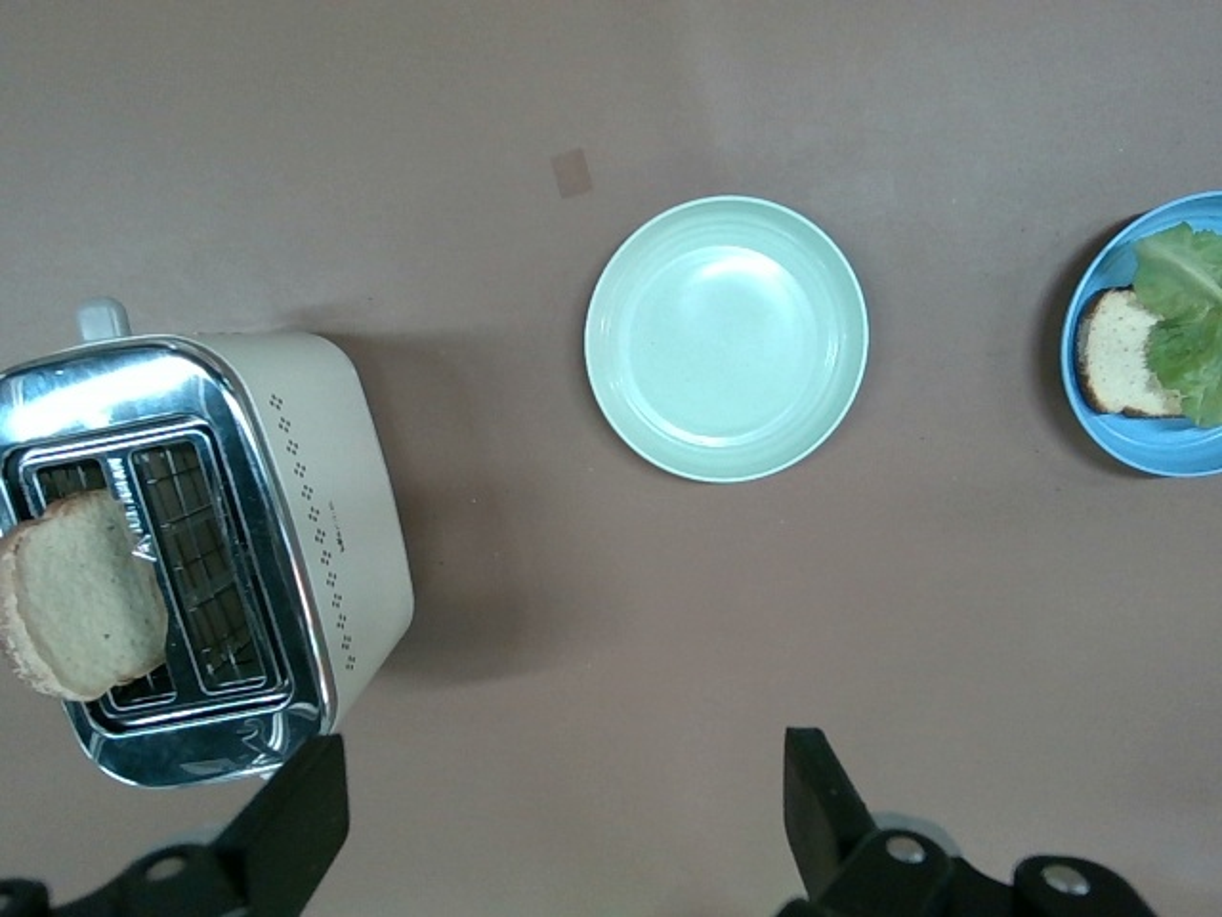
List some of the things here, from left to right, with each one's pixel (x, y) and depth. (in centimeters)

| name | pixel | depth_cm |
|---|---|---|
| bread slice | [83, 618] | 37.5 |
| silver and white toaster | [251, 470] | 38.0 |
| mint green plate | [726, 339] | 53.6 |
| bread slice | [1114, 375] | 52.8 |
| blue bowl | [1175, 447] | 54.0 |
| green lettuce leaf | [1179, 274] | 49.9 |

